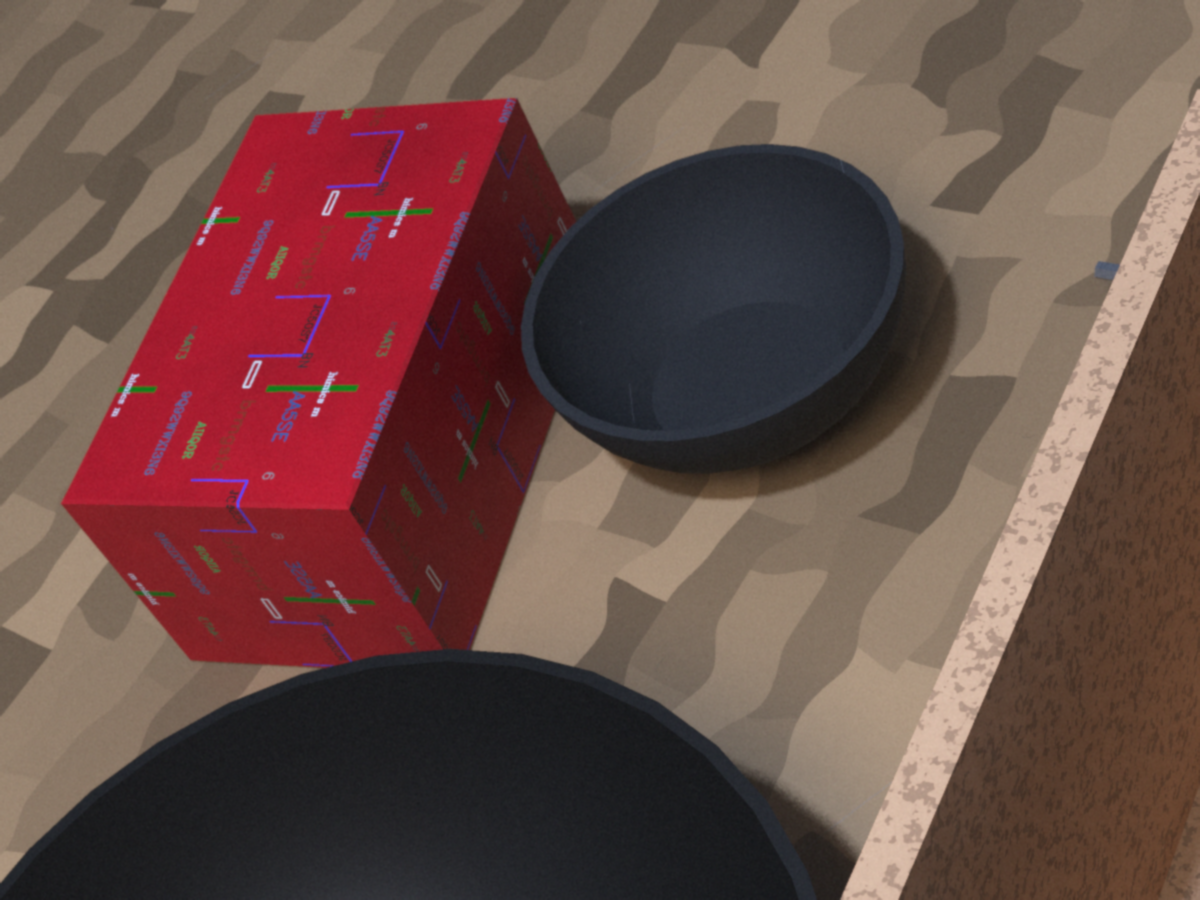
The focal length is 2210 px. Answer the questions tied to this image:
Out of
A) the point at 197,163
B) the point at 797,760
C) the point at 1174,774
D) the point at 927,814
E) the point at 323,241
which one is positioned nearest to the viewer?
the point at 927,814

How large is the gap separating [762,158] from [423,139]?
8.4cm

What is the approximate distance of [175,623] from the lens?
542 millimetres

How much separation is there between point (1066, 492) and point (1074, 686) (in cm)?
3.6

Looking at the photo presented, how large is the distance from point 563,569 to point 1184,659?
16.8 cm

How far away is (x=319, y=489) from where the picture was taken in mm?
483

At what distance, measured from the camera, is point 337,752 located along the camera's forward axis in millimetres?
464

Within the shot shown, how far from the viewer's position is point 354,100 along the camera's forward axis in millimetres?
685

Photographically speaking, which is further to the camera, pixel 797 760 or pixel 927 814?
pixel 797 760

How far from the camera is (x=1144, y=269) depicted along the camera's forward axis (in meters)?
0.373

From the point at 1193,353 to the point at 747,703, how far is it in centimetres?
14.4

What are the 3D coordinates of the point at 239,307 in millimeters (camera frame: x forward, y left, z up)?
(531, 87, 34)

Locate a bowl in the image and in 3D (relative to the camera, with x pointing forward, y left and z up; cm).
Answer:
(719, 308), at (56.7, -3.1, 3.6)

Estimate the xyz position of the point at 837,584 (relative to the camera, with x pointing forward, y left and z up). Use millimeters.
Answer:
(505, -54, -31)

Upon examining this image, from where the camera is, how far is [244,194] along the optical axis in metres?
0.559

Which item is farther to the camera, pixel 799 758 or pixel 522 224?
pixel 522 224

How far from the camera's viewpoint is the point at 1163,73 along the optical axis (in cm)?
57.4

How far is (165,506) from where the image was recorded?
0.497 m
